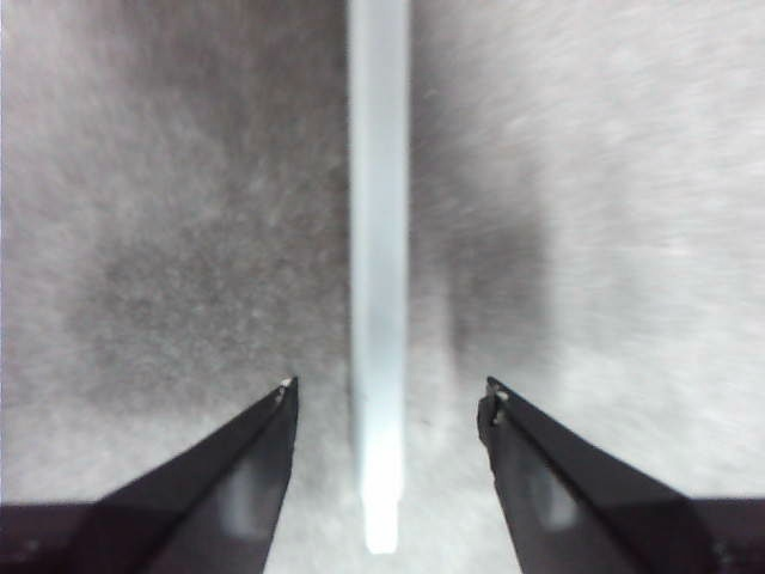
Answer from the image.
up/down in my cam frame to face the handle at <379, 300> up
